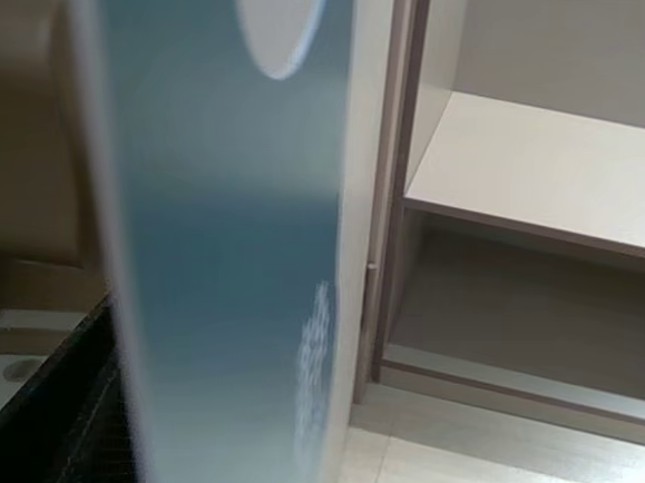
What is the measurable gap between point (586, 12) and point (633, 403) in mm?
734

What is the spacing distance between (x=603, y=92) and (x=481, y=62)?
0.246m

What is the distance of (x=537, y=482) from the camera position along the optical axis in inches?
46.21

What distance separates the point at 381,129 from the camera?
98.9cm

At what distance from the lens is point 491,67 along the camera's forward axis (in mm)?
1420

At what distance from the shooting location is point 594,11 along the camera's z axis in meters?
1.329

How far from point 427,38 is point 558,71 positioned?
0.508 metres

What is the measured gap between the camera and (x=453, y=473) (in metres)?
1.174

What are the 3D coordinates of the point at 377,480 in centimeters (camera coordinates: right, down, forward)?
(9.1, 38.4, 115.7)

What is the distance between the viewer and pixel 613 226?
1.133 m

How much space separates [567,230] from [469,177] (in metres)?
0.187

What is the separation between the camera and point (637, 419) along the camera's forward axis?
1262 mm

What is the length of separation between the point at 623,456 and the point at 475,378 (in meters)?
0.298

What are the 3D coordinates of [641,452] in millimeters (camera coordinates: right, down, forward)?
(575, 378, 1236)

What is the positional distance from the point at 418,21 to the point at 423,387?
0.658m

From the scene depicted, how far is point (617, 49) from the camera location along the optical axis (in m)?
1.352

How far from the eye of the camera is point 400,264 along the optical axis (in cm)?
122.2

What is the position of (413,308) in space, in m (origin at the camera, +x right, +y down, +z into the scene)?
(0.184, 0.131, 1.425)
